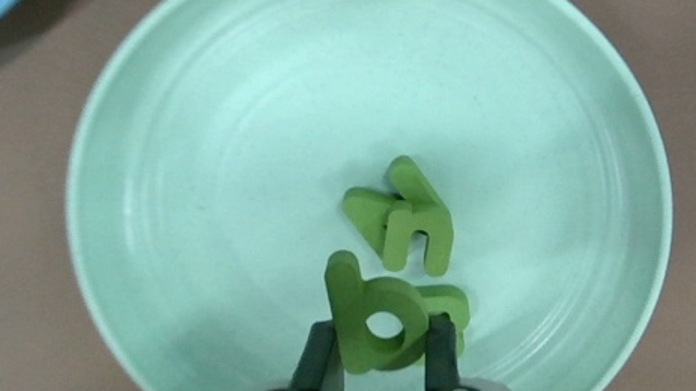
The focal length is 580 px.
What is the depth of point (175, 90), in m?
0.19
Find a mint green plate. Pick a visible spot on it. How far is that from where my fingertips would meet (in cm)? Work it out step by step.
Where the fingertips would meet: at (382, 351), depth ~ 16.4 cm
Mint green plate: at (319, 57), depth ~ 19.6 cm
Forward = object depth - fingertip depth = 19.6 - 16.4 = 3.2 cm
Right of the fingertips ~ -2.4 cm
Down from the fingertips ~ -8.7 cm
Distance = sqrt(forward**2 + right**2 + down**2) = sqrt(3.2**2 + (-2.4)**2 + (-8.7)**2) = 9.6 cm
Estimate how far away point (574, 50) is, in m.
0.18
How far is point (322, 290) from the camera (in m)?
0.22
